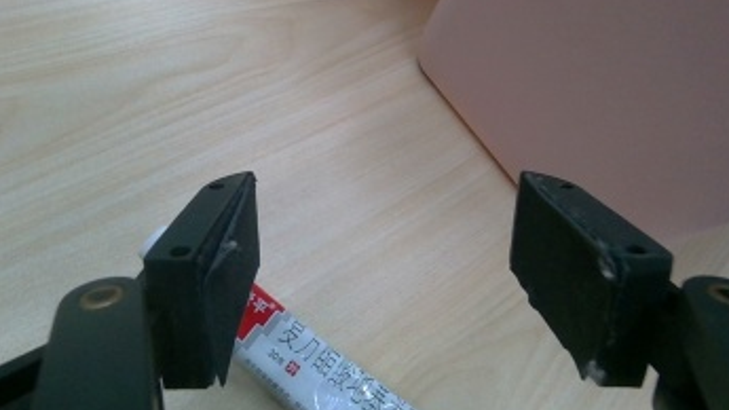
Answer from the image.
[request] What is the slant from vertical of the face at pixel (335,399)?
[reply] 80°.
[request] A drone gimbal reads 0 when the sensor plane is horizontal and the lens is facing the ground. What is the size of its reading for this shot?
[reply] 31°.
